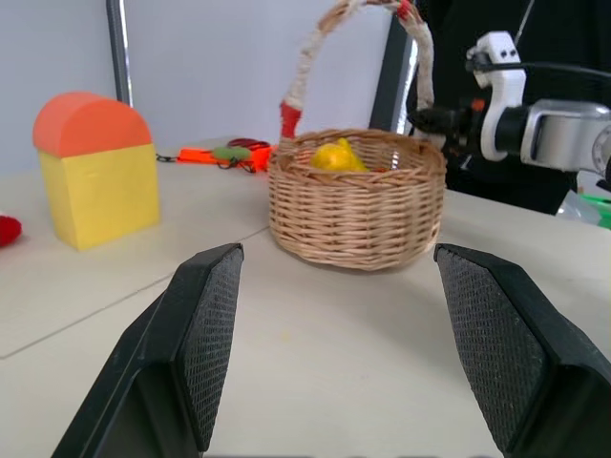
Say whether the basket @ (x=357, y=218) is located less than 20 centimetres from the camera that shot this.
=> no
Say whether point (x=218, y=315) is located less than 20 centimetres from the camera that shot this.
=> yes
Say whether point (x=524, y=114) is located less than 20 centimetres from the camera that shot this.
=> no
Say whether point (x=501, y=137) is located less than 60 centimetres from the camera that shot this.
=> yes
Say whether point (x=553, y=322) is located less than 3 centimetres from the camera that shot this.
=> no
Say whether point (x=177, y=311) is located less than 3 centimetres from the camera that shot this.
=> no
